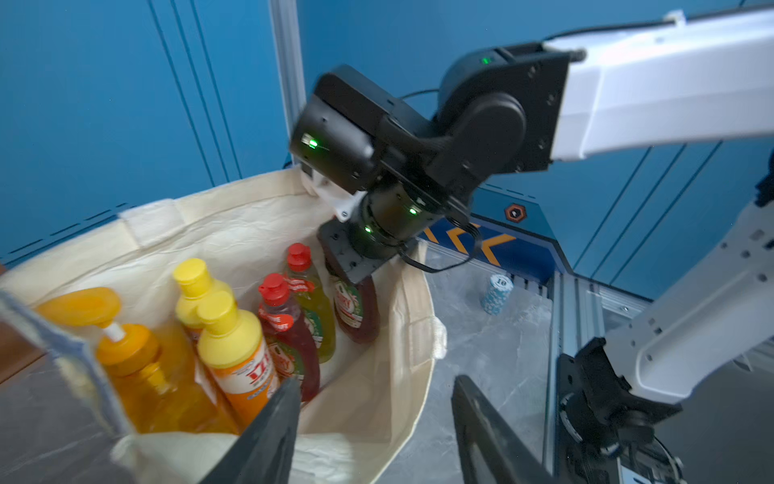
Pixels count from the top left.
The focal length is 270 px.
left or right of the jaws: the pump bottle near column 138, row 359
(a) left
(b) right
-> a
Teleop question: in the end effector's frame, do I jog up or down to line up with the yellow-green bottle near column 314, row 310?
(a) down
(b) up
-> a
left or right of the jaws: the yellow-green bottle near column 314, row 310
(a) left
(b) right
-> a
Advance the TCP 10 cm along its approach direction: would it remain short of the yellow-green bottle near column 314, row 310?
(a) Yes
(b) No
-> a
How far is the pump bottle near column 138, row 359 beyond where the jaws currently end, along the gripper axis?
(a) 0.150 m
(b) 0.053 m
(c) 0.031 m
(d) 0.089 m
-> d
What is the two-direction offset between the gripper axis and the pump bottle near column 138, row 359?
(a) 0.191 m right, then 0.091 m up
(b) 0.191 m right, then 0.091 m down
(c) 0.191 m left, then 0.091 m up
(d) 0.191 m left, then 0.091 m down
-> d
